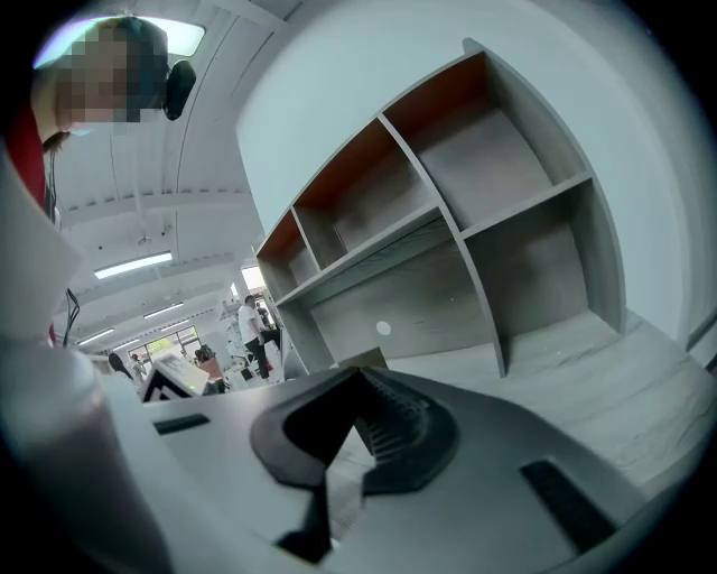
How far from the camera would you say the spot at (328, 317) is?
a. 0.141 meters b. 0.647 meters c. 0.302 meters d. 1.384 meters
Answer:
b
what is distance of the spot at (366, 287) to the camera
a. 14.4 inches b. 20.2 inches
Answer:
b
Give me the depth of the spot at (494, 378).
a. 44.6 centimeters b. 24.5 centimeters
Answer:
b
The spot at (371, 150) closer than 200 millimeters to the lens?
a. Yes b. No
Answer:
b
